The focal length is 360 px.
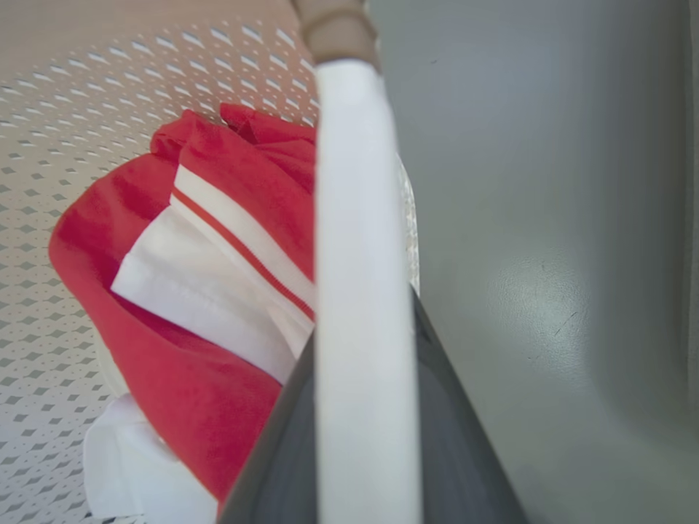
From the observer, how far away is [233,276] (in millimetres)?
159

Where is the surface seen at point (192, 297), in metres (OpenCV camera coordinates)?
(-0.069, 0.016, 0.157)

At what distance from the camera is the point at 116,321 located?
0.159 metres

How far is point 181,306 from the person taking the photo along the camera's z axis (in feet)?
0.514

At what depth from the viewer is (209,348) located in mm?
156

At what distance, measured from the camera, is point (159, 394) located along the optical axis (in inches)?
5.65

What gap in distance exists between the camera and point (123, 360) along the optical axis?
15.5cm

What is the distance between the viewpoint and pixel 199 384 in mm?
141

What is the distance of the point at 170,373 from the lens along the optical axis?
145 mm

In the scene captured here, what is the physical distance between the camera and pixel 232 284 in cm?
15.8
